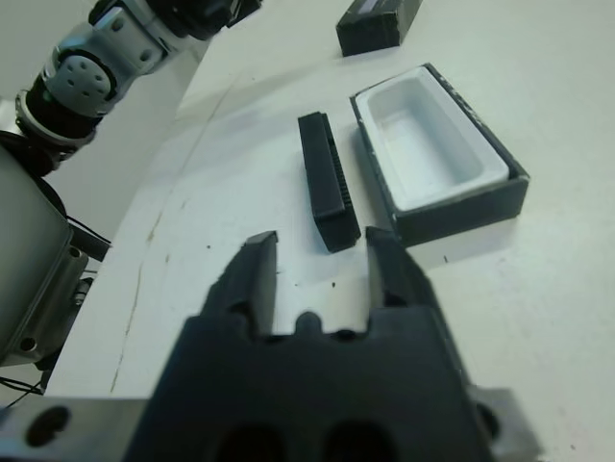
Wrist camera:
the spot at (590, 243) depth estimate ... 10.2 centimeters
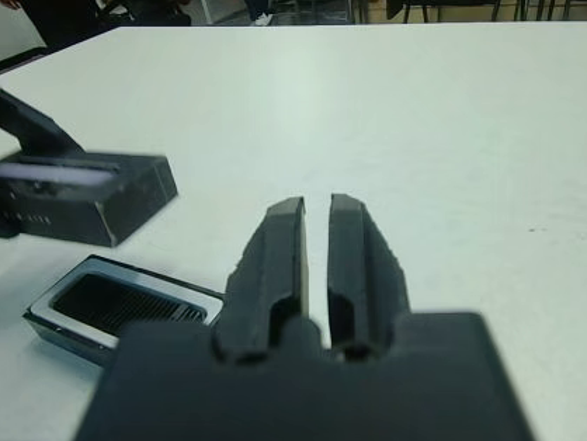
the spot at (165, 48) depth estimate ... 71.2 centimeters
